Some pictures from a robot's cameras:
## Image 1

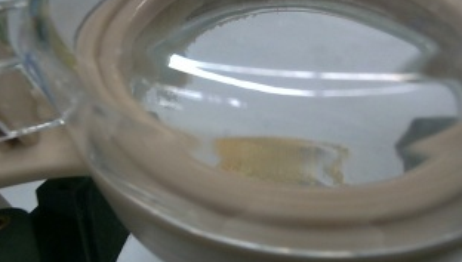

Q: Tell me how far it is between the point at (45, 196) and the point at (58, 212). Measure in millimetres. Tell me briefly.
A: Estimated: 4 mm.
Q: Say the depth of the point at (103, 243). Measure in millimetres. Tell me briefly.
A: 72 mm, roughly.
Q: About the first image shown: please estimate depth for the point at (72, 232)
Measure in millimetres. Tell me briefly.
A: Its depth is about 68 mm.
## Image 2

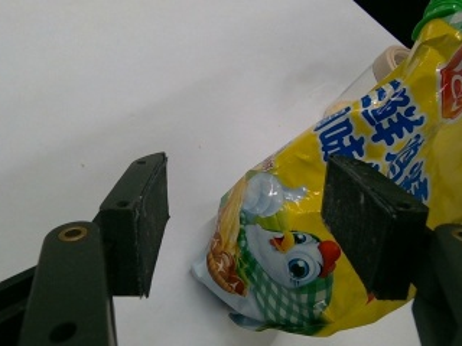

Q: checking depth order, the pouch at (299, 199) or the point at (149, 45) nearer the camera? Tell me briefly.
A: the pouch at (299, 199)
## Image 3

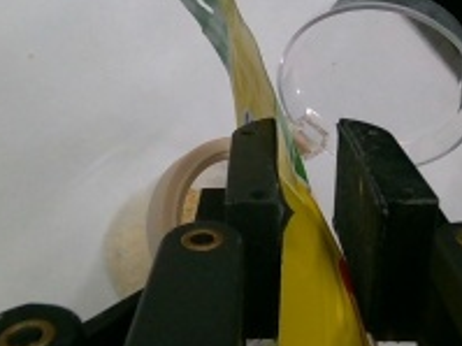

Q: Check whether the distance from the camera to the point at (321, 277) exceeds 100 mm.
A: no
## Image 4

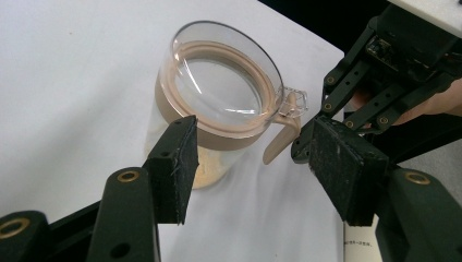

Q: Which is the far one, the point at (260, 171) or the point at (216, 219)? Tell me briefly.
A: The point at (260, 171), it's more distant.
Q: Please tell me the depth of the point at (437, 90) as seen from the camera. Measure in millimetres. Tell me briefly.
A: I'd estimate 162 mm.
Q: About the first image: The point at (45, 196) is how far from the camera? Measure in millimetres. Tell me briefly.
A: The camera is 65 mm from the point at (45, 196).
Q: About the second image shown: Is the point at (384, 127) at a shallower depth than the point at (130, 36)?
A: yes
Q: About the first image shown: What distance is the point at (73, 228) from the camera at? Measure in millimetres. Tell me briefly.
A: Its depth is about 68 mm.
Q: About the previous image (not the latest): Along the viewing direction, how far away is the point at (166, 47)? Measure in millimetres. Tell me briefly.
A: The depth is 328 mm.
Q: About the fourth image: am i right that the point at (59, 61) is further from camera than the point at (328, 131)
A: yes
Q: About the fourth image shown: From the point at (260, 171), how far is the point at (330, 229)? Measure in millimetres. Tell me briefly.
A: Estimated: 92 mm.
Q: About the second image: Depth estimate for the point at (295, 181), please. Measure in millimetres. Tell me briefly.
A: Maybe 165 mm.
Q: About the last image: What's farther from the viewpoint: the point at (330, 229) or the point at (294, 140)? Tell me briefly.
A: The point at (330, 229) is deeper.
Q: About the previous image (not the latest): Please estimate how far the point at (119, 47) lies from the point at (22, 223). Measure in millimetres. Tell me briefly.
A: Approximately 121 mm.
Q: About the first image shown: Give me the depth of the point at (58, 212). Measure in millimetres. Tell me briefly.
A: 67 mm or so.
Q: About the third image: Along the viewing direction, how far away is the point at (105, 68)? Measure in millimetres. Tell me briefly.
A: 306 mm or so.
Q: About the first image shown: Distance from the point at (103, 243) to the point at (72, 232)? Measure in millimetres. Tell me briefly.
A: 7 mm or so.
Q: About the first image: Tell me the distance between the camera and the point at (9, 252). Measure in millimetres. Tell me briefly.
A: About 58 mm from the camera.
